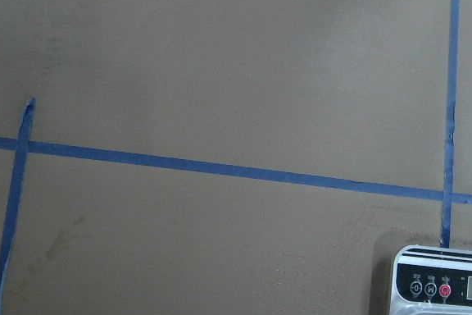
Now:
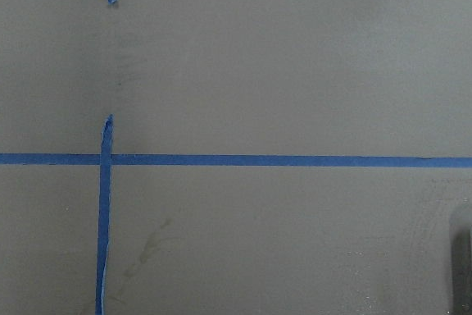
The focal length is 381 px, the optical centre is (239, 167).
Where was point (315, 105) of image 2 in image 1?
[253, 114]
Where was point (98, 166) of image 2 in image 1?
[13, 152]
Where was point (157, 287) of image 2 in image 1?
[62, 286]
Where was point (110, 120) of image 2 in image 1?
[31, 104]
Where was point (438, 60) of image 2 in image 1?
[384, 84]
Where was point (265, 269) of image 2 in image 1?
[179, 278]
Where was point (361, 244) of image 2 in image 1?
[282, 261]
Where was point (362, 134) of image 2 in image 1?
[297, 150]
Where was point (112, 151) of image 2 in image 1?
[30, 137]
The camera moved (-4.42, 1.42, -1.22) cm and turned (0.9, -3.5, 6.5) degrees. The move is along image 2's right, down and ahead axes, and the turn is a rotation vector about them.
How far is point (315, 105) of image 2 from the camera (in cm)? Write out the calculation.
Same point in image 1: (253, 114)
Lens distortion: small
Without the rotation = (253, 114) rotated by (-0.9, 3.5, -6.5) degrees = (271, 117)
Parallax in x = 271 - 315 = -44 px
Pixels from centre = 271 - 239 = 32 px
Depth = (focal length * move right - pixels from centre * move ahead) / parallax = (381 * (-4.42) - 32 * (-1.22)) / (-44) = (-1684.02 - (-39.04)) / (-44) = -1644.98 / (-44) = 37.4 cm
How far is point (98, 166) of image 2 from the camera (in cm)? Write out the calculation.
Same point in image 1: (13, 152)
Lens distortion: small
Without the rotation = (13, 152) rotated by (-0.9, 3.5, -6.5) degrees = (43, 182)
Parallax in x = 43 - 98 = -55 px
Pixels from centre = 43 - 239 = -196 px
Depth = (focal length * move right - pixels from centre * move ahead) / parallax = (381 * (-4.42) - (-196) * (-1.22)) / (-55) = (-1684.02 - 239.12) / (-55) = -1923.14 / (-55) = 35.0 cm
